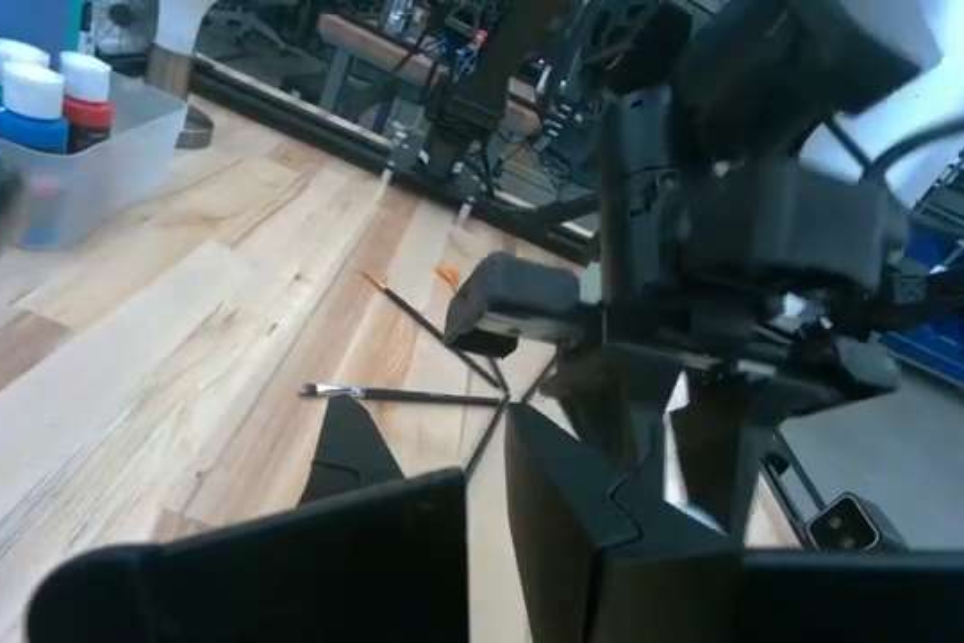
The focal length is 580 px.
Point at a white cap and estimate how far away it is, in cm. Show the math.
Pixel: (33, 83)
Edge pixels: (33, 65), (33, 116)
Apparent span = 116 - 65 = 51 px
Physical span ≈ 2.7 cm
Distance = focal length × physical span / apparent span = 580 × 2.7 / 51 = 30.7 cm
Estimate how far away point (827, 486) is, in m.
2.356
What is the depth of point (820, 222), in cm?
18.0
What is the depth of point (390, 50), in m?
1.787
